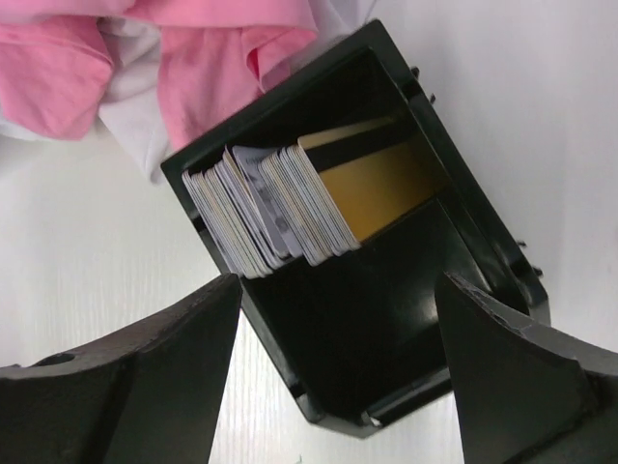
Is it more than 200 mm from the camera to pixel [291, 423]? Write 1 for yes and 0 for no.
1

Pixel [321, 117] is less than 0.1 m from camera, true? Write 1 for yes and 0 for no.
0

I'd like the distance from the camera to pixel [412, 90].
about 17.2 cm

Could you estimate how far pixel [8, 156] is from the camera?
about 31.0 cm

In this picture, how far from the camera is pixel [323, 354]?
about 24.0 cm

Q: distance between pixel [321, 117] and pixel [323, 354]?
about 13.2 cm

